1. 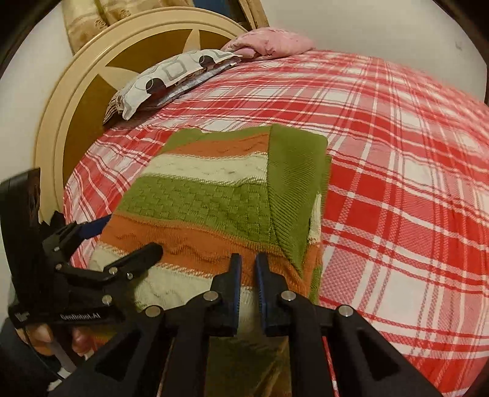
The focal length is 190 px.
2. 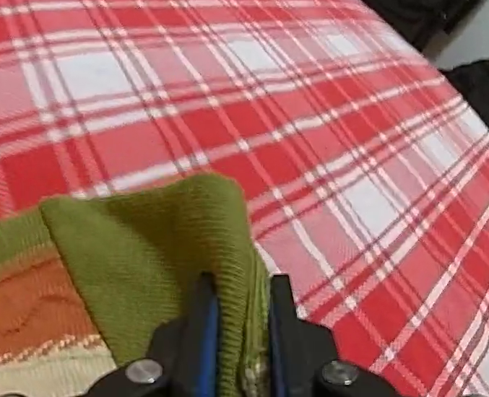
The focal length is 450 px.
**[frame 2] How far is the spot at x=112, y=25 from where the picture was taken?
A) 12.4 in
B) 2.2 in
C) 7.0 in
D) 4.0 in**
A

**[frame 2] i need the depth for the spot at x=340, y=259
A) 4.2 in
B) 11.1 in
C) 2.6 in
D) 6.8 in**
B

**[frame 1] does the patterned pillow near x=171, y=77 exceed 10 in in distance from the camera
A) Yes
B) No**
A

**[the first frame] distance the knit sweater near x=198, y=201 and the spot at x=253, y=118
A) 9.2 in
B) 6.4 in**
A

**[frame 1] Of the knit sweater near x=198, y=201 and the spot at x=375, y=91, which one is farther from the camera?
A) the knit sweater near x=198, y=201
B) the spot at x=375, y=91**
B

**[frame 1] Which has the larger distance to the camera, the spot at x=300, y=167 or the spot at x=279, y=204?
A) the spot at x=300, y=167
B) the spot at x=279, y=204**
A

